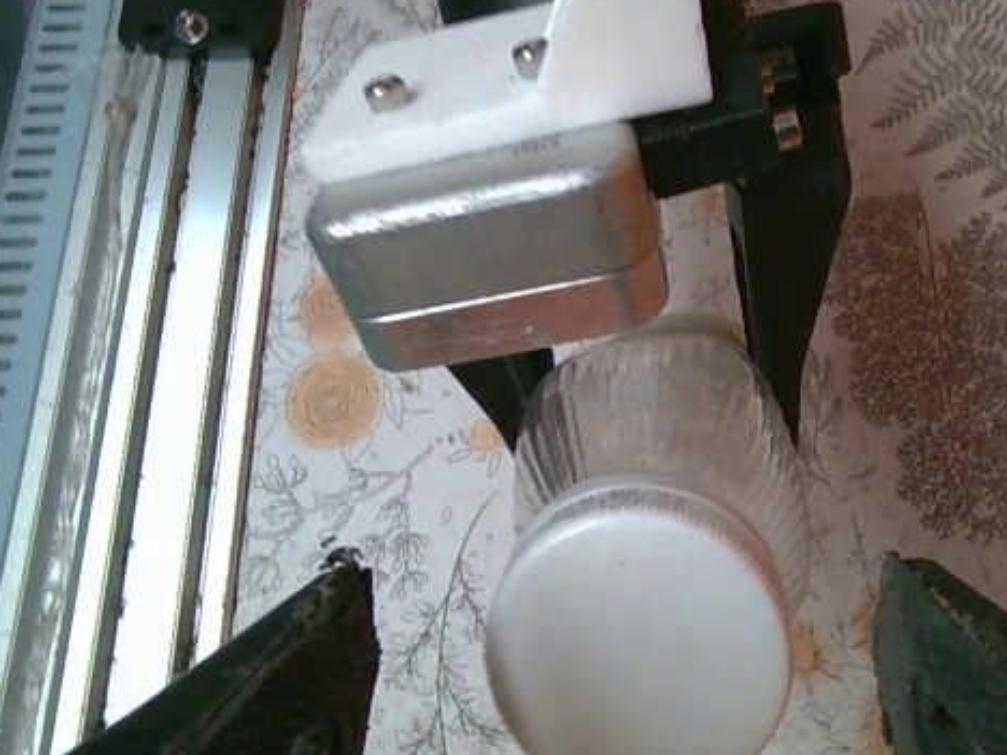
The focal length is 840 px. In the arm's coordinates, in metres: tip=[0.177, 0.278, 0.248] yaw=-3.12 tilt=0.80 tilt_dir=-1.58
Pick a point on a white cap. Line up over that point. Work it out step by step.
White cap: at (640, 650)
Where the gripper would land: (625, 604)
Gap right in the picture ≈ 0.002 m
Gap up in the picture ≈ -0.005 m
Picture right, in the arm's axes = (cos(yaw), sin(yaw)) = (cos(-3.12), sin(-3.12)) = (-1.000, -0.022)
Picture up, in the arm's axes = (-sin(yaw), cos(yaw)) = (0.022, -1.000)
Move = gap right · picture right + gap up · picture up = 0.002 · (-1.000, -0.022) + (-0.005) · (0.022, -1.000) = (-0.002, 0.005) m
Target = tip + move = (0.177, 0.278) + (-0.002, 0.005) = (0.175, 0.283) m
Length of the move = √((-0.002)² + 0.005²) = 0.005 m
Lined up before the move (within 0.02 m)? 0.005 < 0.02, so yes
